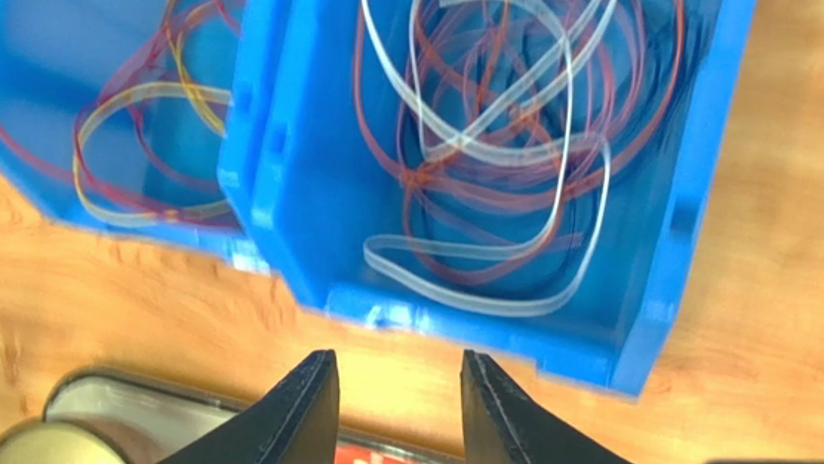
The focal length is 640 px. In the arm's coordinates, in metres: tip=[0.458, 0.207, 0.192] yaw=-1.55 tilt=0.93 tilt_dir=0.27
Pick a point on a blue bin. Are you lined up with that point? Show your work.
Blue bin: at (326, 197)
Spot straight below the gripper: (494, 334)
Gap right in the image ~ -0.065 m
Gap up in the image ~ 0.056 m
Image right, in the arm's axes = (cos(yaw), sin(yaw)) = (cos(-1.55), sin(-1.55)) = (0.021, -1.000)
Image up, in the arm's axes = (-sin(yaw), cos(yaw)) = (1.000, 0.021)
Move = gap right * image right + gap up * image up = -0.065 * (0.021, -1.000) + 0.056 * (1.000, 0.021) = (0.055, 0.066) m
Target = tip + move = (0.458, 0.207) + (0.055, 0.066) = (0.513, 0.273) m
Length of the move = sqrt(0.055**2 + 0.066**2) = 0.086 m
Lined up (within 0.02 m)? 0.086 >= 0.02, so no
